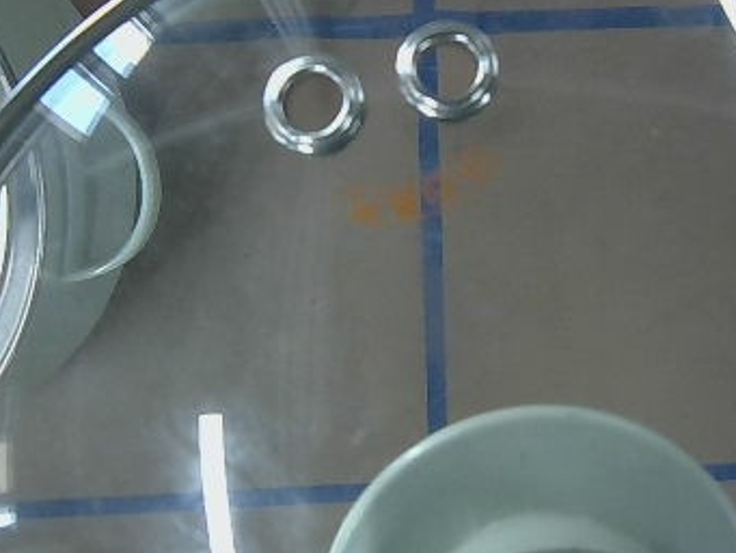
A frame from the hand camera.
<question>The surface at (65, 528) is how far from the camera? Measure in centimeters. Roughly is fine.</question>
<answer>50 cm.</answer>
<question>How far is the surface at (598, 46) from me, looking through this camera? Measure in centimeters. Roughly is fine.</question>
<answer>45 cm.</answer>
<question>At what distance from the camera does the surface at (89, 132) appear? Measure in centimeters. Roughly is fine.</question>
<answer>20 cm.</answer>
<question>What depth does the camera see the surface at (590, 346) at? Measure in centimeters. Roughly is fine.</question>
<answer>50 cm.</answer>
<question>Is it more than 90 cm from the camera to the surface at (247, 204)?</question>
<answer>No.</answer>
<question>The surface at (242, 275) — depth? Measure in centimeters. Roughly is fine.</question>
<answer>51 cm.</answer>
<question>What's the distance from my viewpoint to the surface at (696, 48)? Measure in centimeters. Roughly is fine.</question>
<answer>43 cm.</answer>
